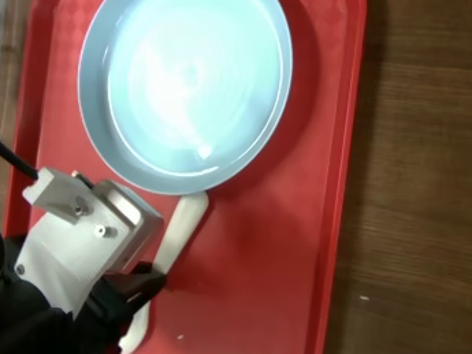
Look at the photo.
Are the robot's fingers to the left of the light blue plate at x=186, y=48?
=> No
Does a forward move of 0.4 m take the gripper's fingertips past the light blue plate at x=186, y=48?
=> Yes
